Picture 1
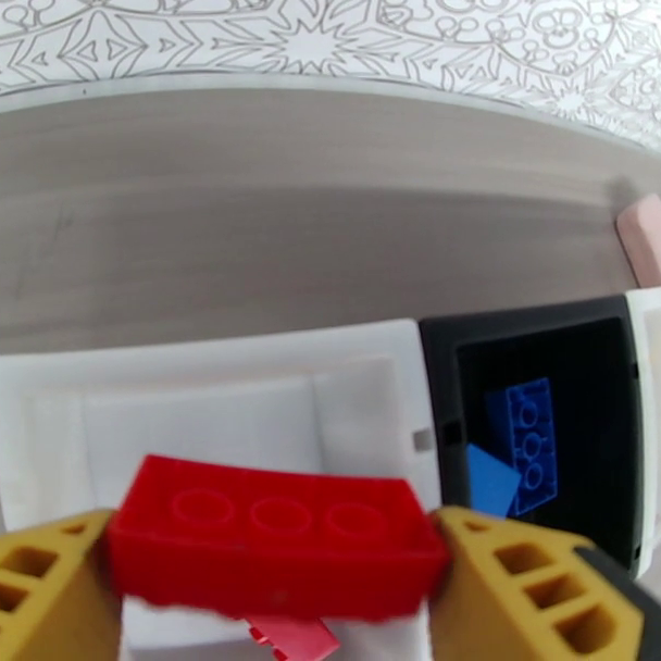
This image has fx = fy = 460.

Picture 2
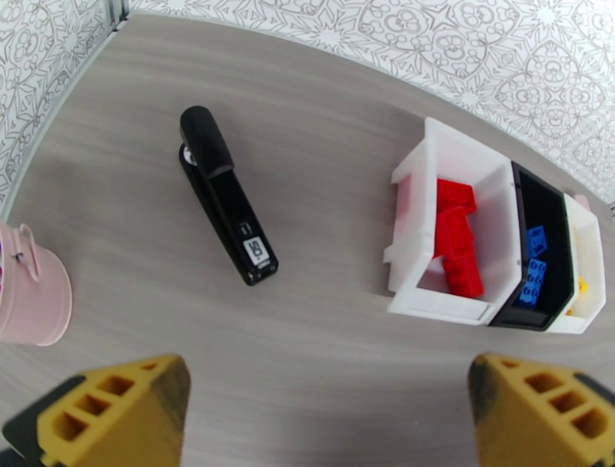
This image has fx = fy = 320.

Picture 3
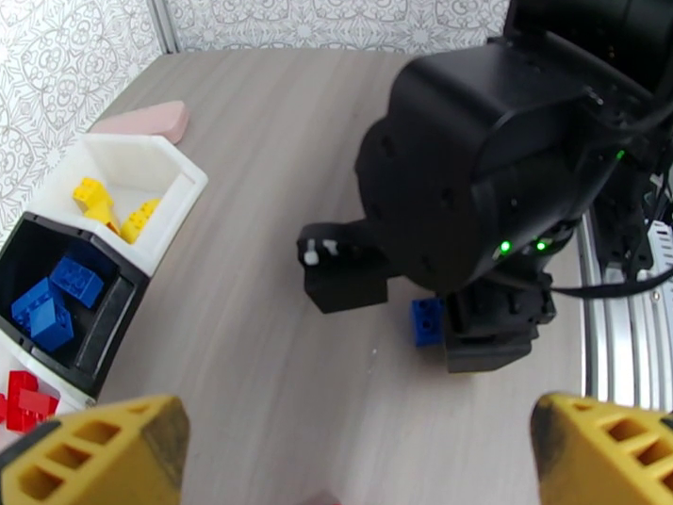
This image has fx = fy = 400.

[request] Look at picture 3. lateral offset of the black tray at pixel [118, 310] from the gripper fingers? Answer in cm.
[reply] 19.6 left
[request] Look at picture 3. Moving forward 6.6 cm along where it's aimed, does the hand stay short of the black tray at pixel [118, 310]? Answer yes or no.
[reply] yes
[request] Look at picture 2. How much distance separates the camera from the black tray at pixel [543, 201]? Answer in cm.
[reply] 34.7
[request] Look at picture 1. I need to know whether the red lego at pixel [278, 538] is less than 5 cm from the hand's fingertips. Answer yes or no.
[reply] yes
